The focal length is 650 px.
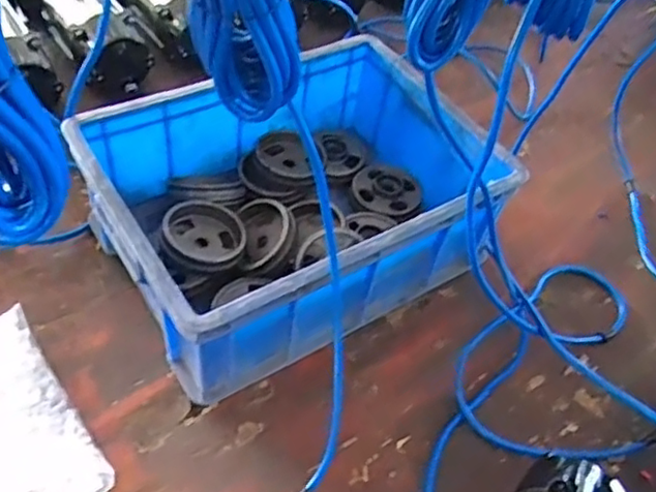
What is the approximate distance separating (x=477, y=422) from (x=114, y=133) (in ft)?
1.59

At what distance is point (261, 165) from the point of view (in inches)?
31.21

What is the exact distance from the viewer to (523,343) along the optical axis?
2.333 feet

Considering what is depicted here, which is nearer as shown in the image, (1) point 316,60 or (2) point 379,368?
(2) point 379,368

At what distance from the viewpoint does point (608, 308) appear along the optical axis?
778mm

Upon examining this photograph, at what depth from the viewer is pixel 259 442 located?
0.63 meters

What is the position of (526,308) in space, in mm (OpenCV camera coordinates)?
(212, 67, 699)

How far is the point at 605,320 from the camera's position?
0.77 metres

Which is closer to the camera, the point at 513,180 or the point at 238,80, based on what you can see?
the point at 238,80

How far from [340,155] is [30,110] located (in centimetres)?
58.8

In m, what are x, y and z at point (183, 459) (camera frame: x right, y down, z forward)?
(-0.134, 0.198, 0.605)

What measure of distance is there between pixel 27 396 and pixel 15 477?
0.254 feet

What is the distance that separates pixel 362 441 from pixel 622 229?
1.522 feet

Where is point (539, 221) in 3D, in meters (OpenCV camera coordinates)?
(0.281, -0.032, 0.866)

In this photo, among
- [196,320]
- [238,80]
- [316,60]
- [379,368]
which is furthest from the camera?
[316,60]

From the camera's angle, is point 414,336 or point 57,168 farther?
point 414,336

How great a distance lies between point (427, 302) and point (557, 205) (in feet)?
0.79

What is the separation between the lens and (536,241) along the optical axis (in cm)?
87.1

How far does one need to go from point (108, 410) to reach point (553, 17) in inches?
20.47

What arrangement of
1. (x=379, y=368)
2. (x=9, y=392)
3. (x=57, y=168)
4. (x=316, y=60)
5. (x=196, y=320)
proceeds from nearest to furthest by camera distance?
(x=57, y=168) → (x=196, y=320) → (x=9, y=392) → (x=379, y=368) → (x=316, y=60)

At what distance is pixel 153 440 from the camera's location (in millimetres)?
613

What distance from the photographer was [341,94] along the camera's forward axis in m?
0.87

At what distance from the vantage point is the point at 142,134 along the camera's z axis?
724 mm
